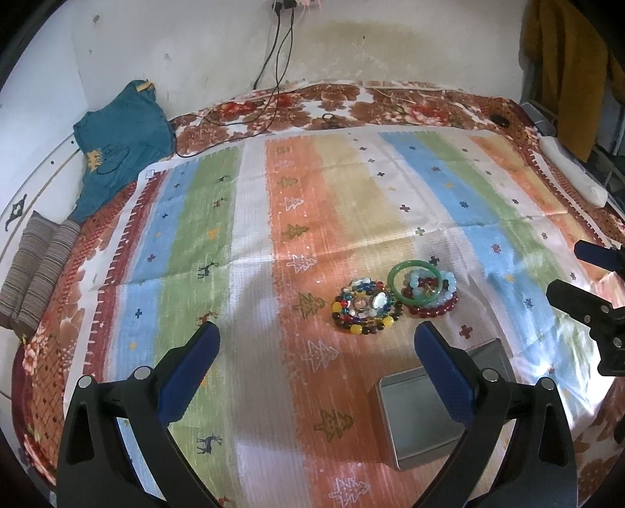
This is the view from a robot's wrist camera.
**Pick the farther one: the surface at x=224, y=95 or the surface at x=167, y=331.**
surface at x=224, y=95

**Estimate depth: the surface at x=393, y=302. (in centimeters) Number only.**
29.0

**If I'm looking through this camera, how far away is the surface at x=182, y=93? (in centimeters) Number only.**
68.1

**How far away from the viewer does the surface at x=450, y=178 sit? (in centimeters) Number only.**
46.1

